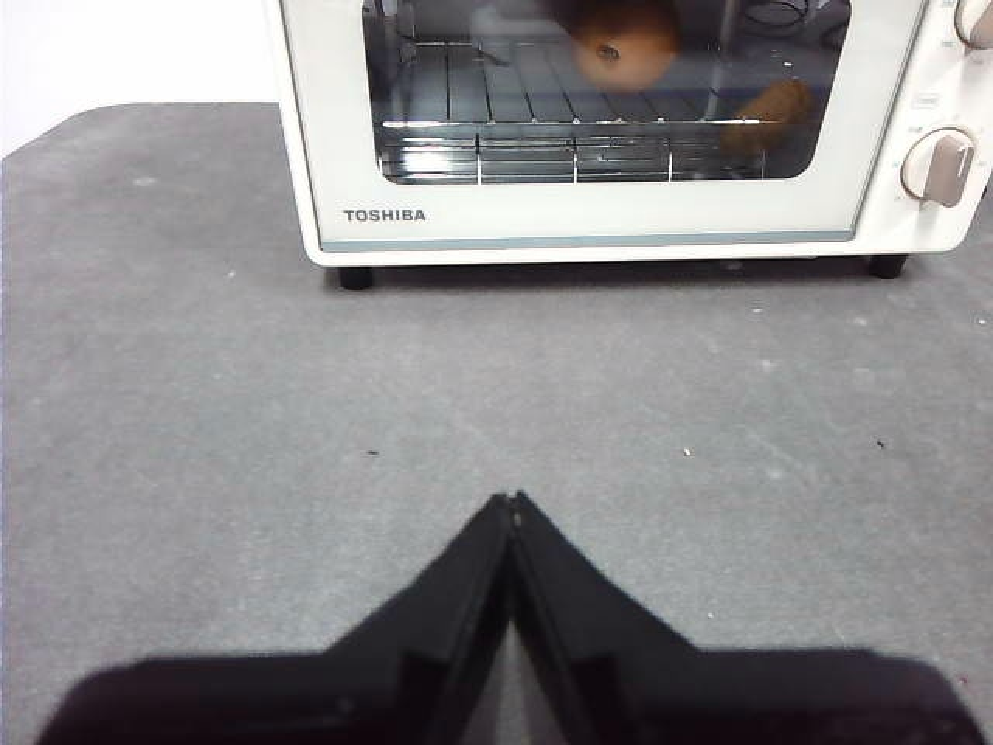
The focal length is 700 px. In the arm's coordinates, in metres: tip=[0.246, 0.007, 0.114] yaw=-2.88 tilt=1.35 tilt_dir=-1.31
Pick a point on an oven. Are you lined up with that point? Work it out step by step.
Oven: pixel (860, 169)
Spot straight below the gripper: below the picture
Gap right in the picture ~ 0.183 m
Gap up in the picture ~ 0.281 m
Picture right, in the arm's axes = (cos(yaw), sin(yaw)) = (cos(-2.88), sin(-2.88)) = (-0.966, -0.259)
Picture up, in the arm's axes = (-sin(yaw), cos(yaw)) = (0.259, -0.966)
Move = gap right * picture right + gap up * picture up = 0.183 * (-0.966, -0.259) + 0.281 * (0.259, -0.966) = (-0.104, -0.319) m
Goal = tip + move = (0.246, 0.007) + (-0.104, -0.319) = (0.142, -0.312) m
Length of the move = sqrt((-0.104)**2 + (-0.319)**2) = 0.336 m
Lined up (within 0.02 m)? 0.336 >= 0.02, so no
